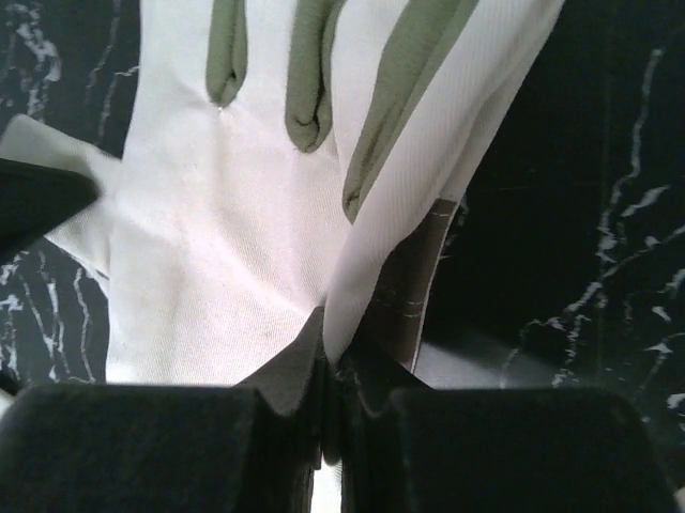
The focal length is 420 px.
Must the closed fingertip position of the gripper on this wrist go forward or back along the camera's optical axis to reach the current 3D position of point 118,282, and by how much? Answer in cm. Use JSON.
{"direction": "forward", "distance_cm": 2.7}

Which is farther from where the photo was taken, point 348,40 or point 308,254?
point 308,254

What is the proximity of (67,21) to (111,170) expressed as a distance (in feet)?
0.234

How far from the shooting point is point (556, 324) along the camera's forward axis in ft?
0.425

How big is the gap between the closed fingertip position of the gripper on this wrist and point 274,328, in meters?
0.026

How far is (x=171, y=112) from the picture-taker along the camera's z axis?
0.153 m

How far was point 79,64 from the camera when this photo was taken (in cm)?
18.3

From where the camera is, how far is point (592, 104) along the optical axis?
11.4 cm

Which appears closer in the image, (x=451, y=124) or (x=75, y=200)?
(x=451, y=124)

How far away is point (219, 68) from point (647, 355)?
0.161m

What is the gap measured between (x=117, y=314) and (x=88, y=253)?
3.0cm

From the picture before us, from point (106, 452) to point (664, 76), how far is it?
140 millimetres

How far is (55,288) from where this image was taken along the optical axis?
0.733 feet

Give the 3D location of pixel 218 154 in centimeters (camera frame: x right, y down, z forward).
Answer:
(-4.4, -3.8, 14.9)

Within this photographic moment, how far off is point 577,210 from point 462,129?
5.4cm

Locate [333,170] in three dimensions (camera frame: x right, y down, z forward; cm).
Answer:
(-0.3, -2.8, 13.1)

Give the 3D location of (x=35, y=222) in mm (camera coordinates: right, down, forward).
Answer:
(-113, -14, 152)

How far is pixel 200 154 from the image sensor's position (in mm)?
152

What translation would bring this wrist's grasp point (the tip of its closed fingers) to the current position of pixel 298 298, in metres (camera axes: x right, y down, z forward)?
(-0.014, -0.006, 0.001)

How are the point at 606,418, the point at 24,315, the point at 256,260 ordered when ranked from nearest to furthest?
the point at 606,418 < the point at 256,260 < the point at 24,315

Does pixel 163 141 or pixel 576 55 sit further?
pixel 163 141

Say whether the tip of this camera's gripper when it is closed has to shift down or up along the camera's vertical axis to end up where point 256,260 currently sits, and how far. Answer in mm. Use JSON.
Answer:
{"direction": "up", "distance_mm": 20}

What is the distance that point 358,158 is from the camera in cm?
11.5

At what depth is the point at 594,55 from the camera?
11.1cm

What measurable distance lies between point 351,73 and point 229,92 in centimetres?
4.9

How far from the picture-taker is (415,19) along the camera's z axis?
0.325ft

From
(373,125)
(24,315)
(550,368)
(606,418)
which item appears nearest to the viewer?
(606,418)
